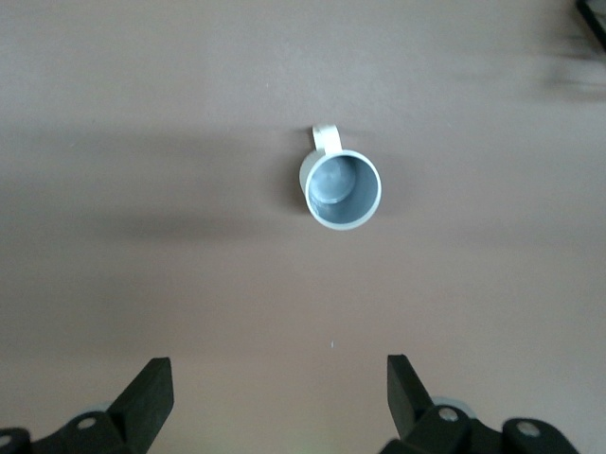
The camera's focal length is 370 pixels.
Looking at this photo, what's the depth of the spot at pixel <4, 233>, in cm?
45.9 cm.

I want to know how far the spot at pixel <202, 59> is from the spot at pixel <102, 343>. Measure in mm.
412 mm.

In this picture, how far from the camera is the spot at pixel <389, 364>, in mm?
149 mm.

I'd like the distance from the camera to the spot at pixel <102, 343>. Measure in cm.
52.0 cm.

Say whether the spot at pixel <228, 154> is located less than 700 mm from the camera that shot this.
Yes.

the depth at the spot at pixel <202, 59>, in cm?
41.9 cm.

